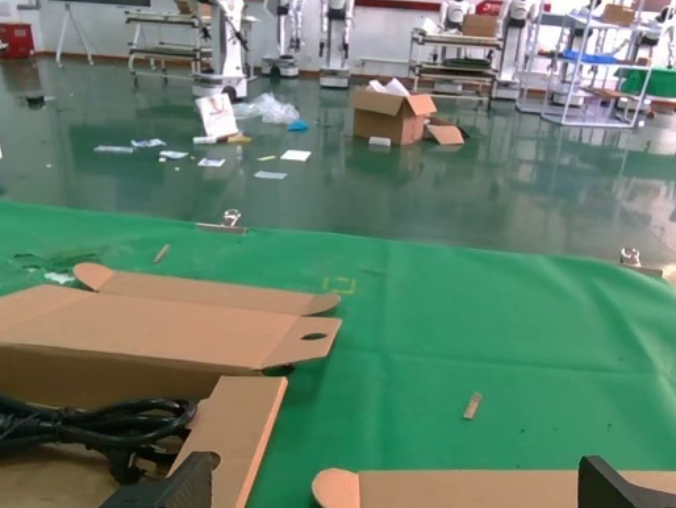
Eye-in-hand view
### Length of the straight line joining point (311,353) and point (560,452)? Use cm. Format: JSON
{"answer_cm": 21.5}

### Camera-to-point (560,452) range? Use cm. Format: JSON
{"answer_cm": 40.1}

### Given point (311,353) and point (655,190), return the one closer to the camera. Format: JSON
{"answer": "point (311,353)"}

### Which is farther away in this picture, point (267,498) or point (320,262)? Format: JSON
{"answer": "point (320,262)"}

